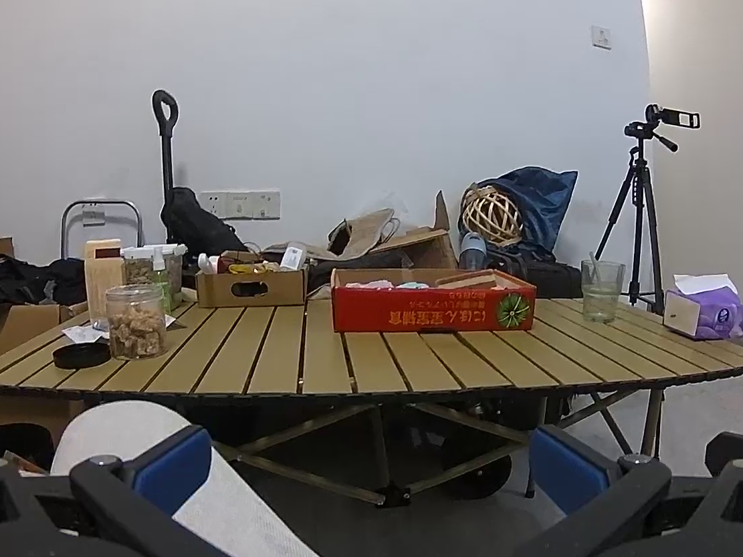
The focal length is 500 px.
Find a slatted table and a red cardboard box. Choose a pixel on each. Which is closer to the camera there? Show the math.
Slatted table: pixel (377, 356), depth ~ 65.8 cm
Red cardboard box: pixel (434, 311), depth ~ 77.4 cm
Comparison: 65.8 < 77.4
Answer: slatted table
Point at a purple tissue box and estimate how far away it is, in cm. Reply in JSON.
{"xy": [706, 313], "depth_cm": 69.6}
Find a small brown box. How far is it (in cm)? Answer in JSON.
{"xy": [251, 287], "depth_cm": 96.4}
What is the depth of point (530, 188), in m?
1.461
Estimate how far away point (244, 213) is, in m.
1.536
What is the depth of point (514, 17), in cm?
150.9
